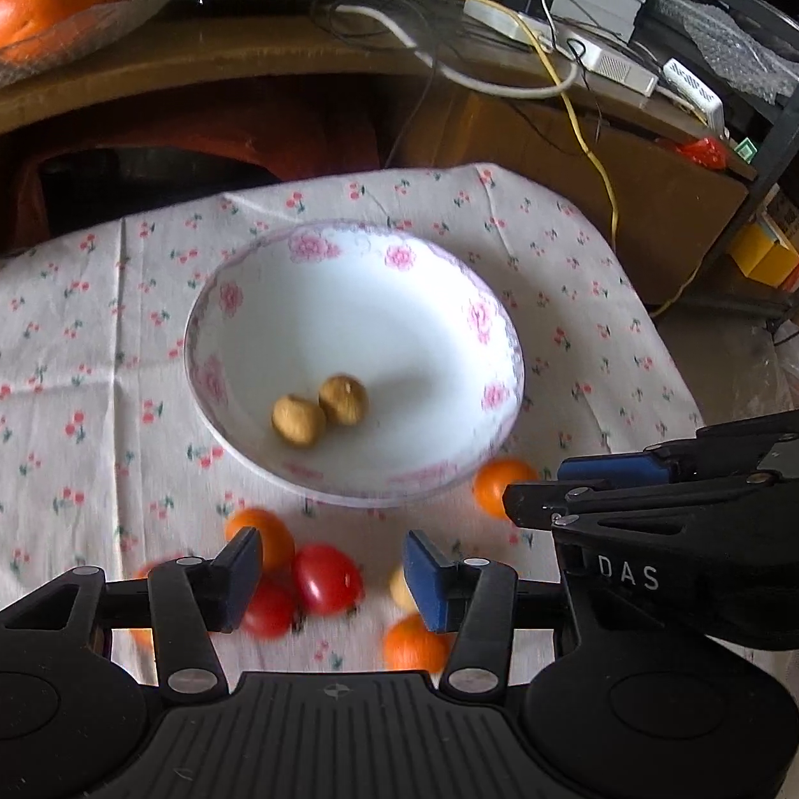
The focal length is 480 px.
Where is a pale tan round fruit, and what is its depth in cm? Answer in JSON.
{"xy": [299, 421], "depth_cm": 22.9}
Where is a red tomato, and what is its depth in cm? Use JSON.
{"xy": [328, 579], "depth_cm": 19.9}
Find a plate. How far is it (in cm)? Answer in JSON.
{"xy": [377, 306], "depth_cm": 29.3}
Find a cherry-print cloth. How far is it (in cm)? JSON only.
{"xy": [41, 438], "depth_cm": 23.5}
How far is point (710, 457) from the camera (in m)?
0.14
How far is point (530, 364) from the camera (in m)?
0.30
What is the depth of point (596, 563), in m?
0.10
